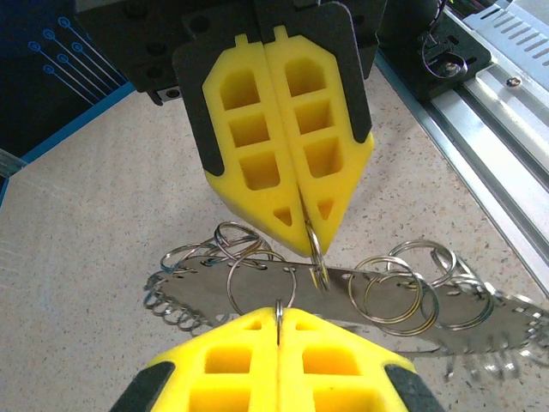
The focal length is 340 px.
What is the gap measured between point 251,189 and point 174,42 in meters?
0.056

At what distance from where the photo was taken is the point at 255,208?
0.096 m

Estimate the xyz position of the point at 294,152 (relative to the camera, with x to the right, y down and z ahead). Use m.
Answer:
(0.006, -0.015, 0.095)

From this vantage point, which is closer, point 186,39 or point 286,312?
point 286,312

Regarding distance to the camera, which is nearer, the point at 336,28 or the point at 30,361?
the point at 336,28

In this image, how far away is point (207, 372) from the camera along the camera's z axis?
68 mm

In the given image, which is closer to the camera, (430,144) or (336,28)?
(336,28)

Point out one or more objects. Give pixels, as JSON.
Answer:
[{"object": "keyring", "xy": [369, 296]}]

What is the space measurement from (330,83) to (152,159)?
0.431 m

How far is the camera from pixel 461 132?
28.2cm

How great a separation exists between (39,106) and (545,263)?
823mm

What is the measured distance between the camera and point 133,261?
1.303ft

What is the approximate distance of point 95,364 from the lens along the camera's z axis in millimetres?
351

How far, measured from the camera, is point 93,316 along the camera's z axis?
1.268 ft

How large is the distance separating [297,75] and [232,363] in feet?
0.257

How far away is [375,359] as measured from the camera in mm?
65

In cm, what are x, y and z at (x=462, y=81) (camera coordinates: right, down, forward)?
(17.2, -11.2, 30.1)

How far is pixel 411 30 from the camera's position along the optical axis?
1.066ft
